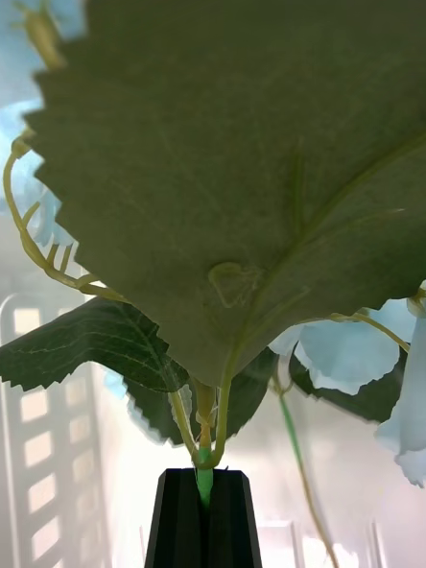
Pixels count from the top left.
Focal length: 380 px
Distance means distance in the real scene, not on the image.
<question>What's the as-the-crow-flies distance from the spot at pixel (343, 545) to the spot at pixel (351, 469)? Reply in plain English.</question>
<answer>Roughly 49 mm.</answer>
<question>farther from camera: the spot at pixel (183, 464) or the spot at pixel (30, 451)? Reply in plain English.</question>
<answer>The more distant is the spot at pixel (183, 464).</answer>
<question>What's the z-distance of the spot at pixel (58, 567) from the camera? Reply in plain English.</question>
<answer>The spot at pixel (58, 567) sits about 216 mm away.</answer>
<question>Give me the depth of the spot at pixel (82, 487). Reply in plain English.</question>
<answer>That's 249 mm.</answer>
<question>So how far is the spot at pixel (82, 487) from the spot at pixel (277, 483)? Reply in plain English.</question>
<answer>Straight line: 132 mm.</answer>
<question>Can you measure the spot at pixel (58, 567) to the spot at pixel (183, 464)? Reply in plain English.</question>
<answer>Around 94 mm, point to point.</answer>
